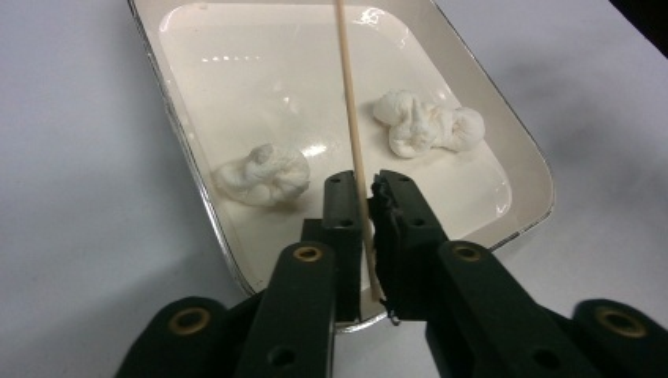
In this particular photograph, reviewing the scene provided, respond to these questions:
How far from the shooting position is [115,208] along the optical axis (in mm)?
100

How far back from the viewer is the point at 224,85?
13.1 cm

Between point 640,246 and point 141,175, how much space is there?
0.252m

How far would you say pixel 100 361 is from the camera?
0.273 feet

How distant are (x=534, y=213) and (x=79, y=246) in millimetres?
172

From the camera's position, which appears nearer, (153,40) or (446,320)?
(446,320)

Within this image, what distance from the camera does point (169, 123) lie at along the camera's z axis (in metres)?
0.118

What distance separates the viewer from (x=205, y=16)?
0.142 m

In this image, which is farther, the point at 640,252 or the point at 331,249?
the point at 640,252

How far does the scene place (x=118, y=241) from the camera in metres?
0.096

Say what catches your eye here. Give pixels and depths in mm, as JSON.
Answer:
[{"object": "thin pale wooden skewer", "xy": [352, 118], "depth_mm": 145}]

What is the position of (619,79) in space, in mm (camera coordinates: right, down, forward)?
(246, -93, 289)

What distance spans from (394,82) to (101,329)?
0.497ft

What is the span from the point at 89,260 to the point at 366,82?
0.128 metres

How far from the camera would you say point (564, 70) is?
25.6 centimetres

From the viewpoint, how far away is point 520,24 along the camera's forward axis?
0.262 metres

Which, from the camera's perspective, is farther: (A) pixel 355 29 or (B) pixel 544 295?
(A) pixel 355 29

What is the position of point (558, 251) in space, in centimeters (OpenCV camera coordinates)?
(10.9, 3.0, 16.3)
